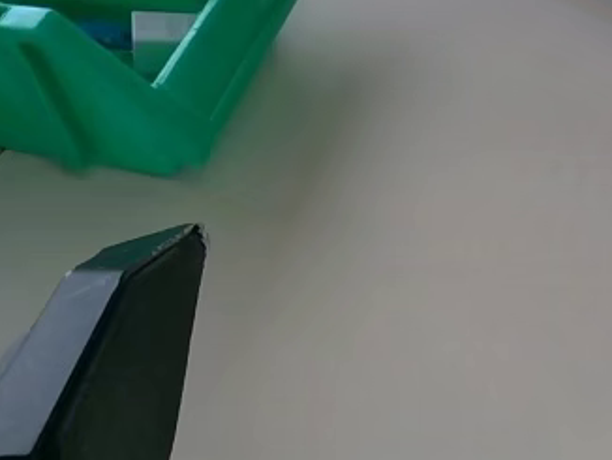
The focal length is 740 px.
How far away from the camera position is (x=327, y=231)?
0.260 metres

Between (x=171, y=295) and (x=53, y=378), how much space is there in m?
0.025

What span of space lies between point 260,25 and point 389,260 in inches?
4.28

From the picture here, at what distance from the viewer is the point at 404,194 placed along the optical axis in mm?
265

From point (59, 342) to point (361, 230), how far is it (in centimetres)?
19.1

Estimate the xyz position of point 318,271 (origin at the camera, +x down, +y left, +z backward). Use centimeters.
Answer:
(1.4, -0.5, -25.0)

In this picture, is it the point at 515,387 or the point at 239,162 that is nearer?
the point at 515,387

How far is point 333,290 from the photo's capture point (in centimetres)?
24.4

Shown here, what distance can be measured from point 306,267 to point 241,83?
0.237 ft

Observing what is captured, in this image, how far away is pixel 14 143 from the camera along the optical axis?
297 mm

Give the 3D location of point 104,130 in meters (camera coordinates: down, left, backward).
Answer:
(-0.035, 0.069, -0.266)

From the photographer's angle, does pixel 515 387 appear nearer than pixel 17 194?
Yes

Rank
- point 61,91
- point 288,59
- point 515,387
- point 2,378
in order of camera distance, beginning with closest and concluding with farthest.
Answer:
1. point 2,378
2. point 515,387
3. point 61,91
4. point 288,59

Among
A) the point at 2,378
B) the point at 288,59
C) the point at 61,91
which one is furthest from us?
the point at 288,59

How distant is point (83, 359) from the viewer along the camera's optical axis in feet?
0.228

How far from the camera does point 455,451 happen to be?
0.669 feet

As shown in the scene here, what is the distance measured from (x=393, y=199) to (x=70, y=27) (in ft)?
0.389

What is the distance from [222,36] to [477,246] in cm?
11.8

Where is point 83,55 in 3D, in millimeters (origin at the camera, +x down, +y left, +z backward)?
(-54, 68, -235)

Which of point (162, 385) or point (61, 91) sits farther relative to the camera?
point (61, 91)

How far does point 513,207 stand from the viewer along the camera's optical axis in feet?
0.829

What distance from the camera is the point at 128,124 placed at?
256 millimetres

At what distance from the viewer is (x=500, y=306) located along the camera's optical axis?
230 millimetres
